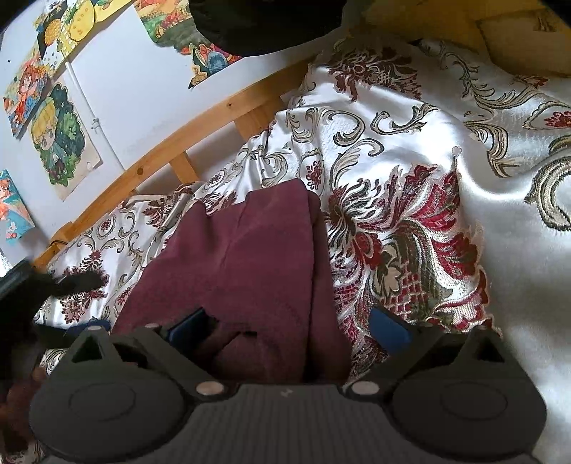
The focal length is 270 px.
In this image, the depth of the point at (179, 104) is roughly 0.59 m.
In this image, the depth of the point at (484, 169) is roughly 0.10 m.
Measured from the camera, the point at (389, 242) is 0.15 m away.
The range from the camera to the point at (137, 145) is 0.63 m.
